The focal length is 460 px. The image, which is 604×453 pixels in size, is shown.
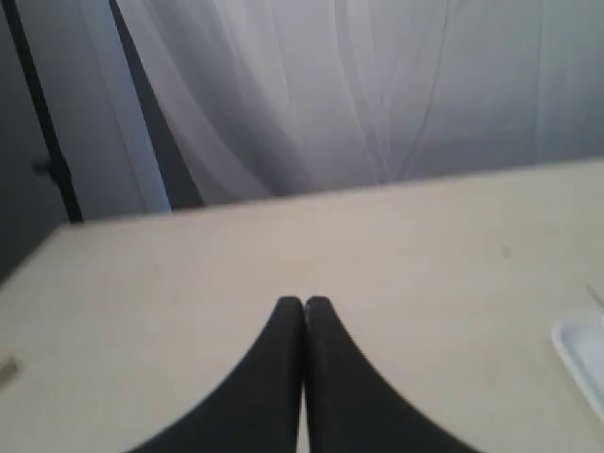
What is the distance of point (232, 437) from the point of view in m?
0.061

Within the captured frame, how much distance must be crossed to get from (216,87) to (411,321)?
50.9 cm

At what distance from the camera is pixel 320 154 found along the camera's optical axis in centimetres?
79.8

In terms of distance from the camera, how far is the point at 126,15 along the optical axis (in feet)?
2.367

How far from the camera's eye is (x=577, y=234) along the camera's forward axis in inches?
20.15

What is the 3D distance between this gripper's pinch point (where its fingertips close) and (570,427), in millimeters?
286

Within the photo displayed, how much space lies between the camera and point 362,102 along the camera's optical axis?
0.752 m

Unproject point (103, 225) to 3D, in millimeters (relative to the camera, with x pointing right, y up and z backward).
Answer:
(-301, -31, -714)

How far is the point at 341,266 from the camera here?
520mm

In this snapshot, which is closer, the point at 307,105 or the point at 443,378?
the point at 443,378

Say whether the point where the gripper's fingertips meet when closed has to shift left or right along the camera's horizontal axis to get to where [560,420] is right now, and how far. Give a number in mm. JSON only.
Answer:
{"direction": "right", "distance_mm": 174}

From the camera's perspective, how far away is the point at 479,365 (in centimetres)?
36.9

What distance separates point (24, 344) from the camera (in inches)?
18.65

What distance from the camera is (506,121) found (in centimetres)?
75.9

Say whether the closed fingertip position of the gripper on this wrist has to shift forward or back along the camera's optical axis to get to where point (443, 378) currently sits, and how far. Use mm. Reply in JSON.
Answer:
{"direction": "forward", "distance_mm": 242}

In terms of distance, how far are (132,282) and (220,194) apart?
0.346 m

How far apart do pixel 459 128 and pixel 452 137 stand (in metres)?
0.017

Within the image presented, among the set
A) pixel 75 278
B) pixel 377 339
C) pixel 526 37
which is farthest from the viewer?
pixel 526 37

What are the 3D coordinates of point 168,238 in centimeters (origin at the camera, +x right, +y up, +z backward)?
(-18.2, -4.6, -64.0)

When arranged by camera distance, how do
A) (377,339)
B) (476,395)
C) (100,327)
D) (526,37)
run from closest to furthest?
(476,395)
(377,339)
(100,327)
(526,37)

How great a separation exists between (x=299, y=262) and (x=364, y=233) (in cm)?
9.6

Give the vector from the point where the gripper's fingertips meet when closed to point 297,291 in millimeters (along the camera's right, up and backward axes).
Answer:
(-5, -59, -370)

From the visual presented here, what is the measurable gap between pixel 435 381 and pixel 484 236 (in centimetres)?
22.7

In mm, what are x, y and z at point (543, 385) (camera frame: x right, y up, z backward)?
(178, -133, -344)

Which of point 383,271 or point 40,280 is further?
point 40,280

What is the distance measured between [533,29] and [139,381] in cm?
69.8

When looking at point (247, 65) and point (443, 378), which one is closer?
point (443, 378)
